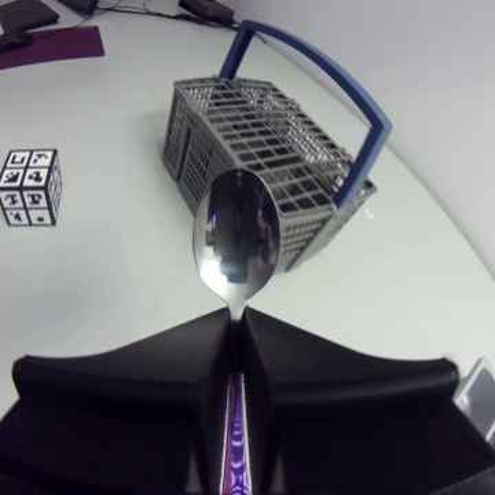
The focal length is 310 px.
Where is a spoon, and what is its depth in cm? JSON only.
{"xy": [235, 231], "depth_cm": 10.0}
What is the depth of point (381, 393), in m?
0.037
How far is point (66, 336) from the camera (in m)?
0.241
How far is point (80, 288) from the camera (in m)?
0.273
